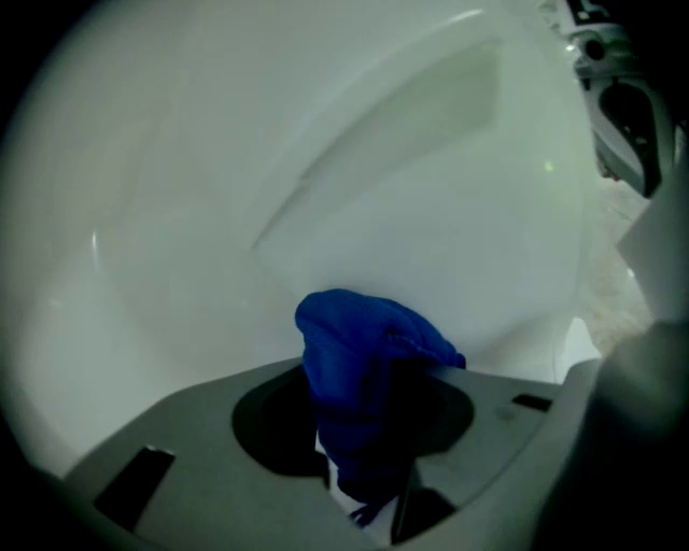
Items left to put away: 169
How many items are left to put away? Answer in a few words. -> 169 items
For this image, is the bunched blue cloth at x=365, y=359 less than 5 cm away from the camera? -> No
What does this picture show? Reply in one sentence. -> A gripper at the bottom of the view holds a bunched-up blue cloth in front of a smooth, glossy white surface, with part of some white and black equipment at the upper right.
Need depth of pixel x=281, y=365 from the camera. (Unit: centimetres) -> 7.5 cm
What's the distance from my viewpoint to pixel x=308, y=357 (centimetres)? -> 7.7 cm
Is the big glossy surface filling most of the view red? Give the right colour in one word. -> White
